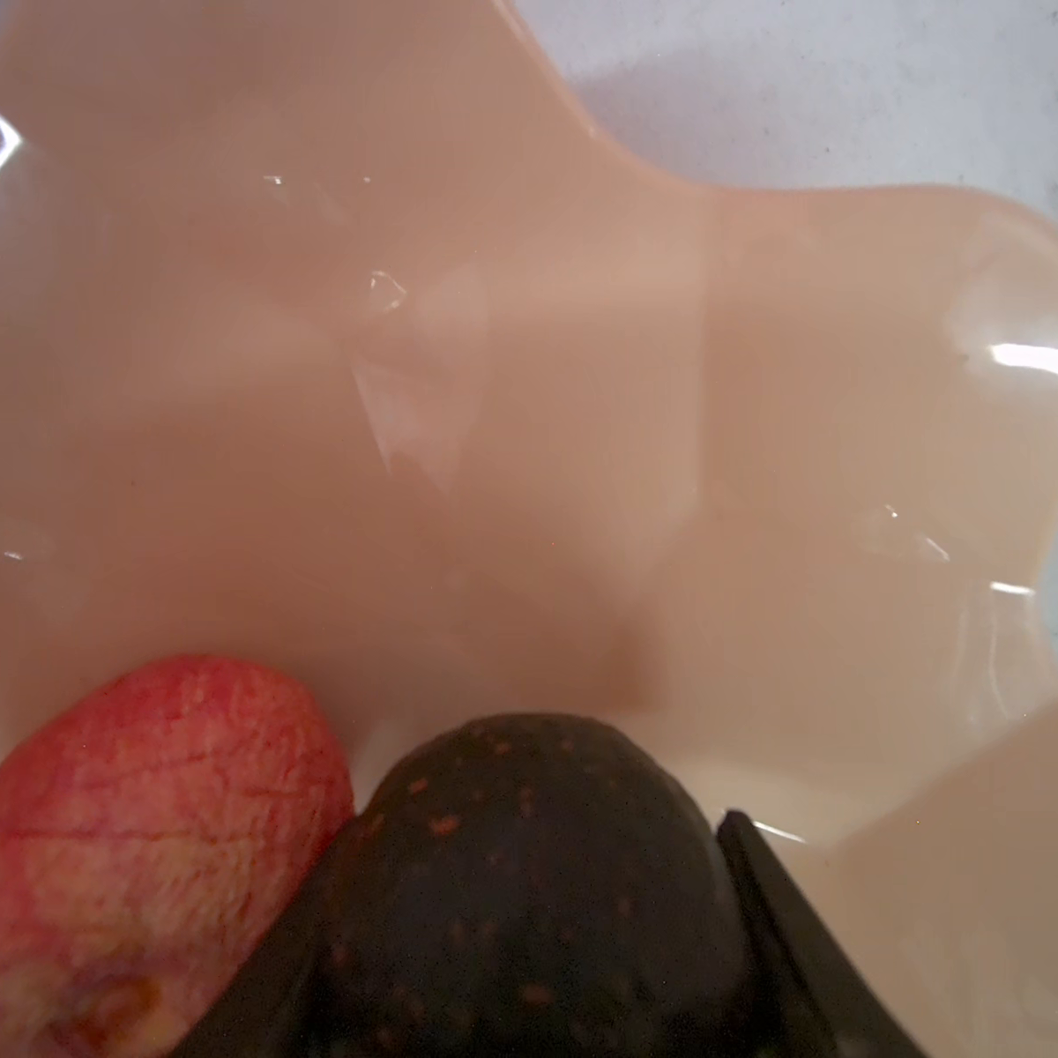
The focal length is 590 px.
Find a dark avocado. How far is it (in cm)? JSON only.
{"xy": [535, 927], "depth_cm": 6.4}
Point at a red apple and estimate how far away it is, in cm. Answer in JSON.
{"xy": [147, 828], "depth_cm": 7.8}
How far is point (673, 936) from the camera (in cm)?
6.6
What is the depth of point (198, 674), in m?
0.09
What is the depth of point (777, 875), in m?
0.08
